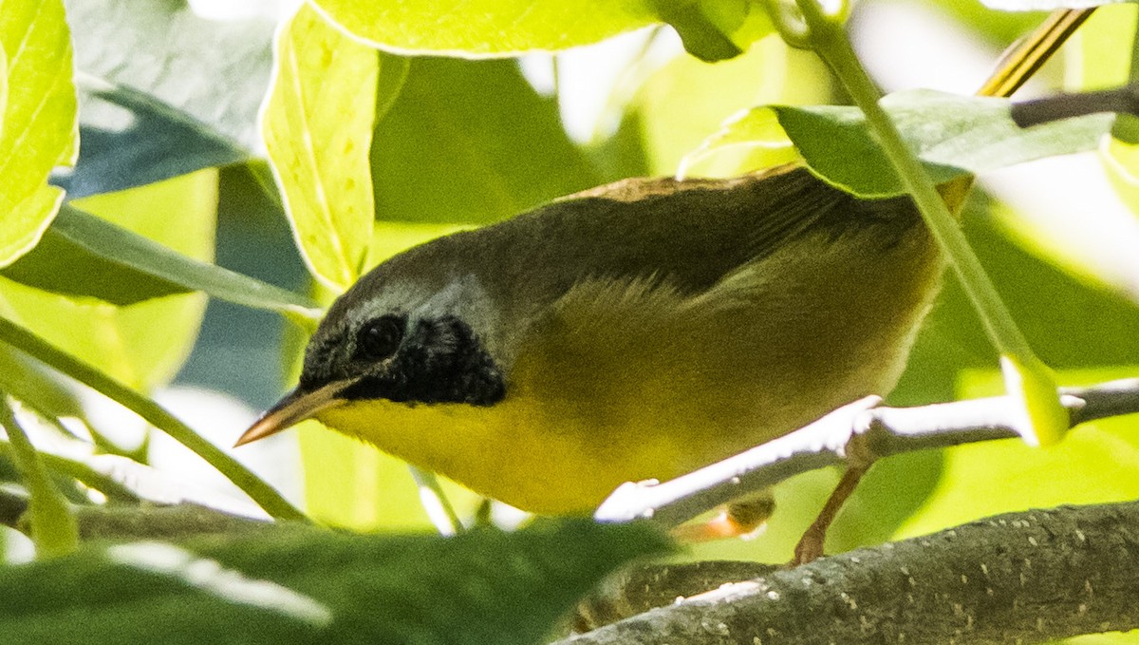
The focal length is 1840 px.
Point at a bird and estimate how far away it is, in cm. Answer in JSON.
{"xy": [633, 331], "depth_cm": 20.4}
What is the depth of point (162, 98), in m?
0.190
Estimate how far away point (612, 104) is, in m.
0.213
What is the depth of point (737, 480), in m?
0.132
